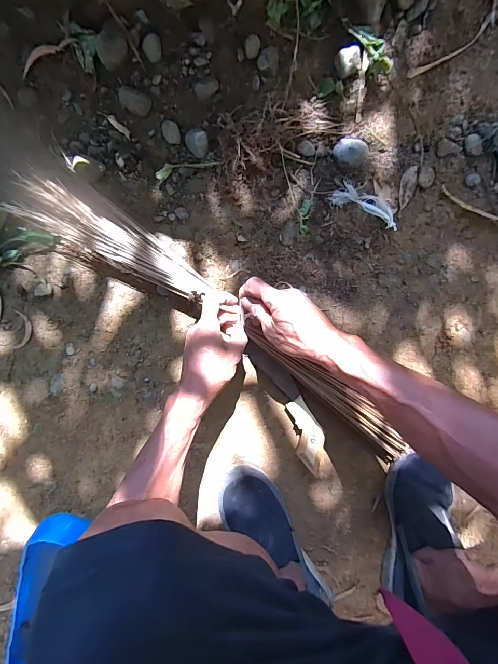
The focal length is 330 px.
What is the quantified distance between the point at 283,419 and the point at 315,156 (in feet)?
1.472

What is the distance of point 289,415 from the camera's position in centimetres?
56.5

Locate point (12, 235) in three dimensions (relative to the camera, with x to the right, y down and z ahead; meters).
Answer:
(-0.410, -0.165, 0.560)

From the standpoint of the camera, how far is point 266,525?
0.524 m

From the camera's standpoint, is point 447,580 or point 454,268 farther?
point 454,268

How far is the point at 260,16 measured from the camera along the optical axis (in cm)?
50.5

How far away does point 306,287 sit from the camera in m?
0.591

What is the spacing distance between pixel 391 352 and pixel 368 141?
35.4 cm

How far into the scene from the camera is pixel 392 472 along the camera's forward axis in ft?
1.838

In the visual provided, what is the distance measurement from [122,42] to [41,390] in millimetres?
568

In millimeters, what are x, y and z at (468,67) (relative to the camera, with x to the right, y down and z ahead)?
(345, -416, 549)

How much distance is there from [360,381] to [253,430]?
25.3 cm

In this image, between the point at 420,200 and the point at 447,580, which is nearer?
the point at 447,580

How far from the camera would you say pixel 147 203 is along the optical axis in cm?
57.9

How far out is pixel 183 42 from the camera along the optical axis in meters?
0.512

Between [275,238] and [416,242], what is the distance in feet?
0.802

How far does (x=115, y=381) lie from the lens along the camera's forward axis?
1.873 ft

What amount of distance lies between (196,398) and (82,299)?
0.313m

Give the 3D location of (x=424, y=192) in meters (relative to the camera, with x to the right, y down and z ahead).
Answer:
(0.297, -0.235, 0.583)

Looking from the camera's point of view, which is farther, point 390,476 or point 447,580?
point 390,476

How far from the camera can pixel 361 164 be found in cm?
57.2
